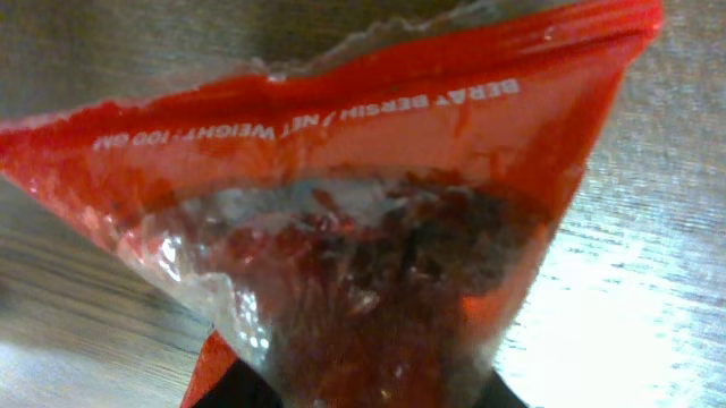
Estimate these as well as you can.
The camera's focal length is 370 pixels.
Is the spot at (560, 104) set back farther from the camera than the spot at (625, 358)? No.
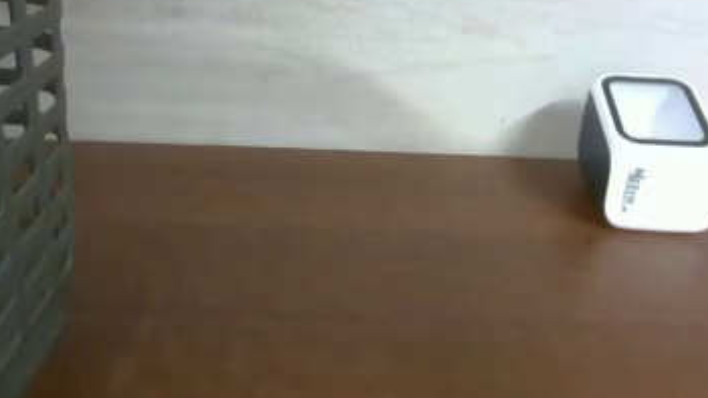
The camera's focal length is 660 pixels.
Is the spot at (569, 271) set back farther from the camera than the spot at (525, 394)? Yes.
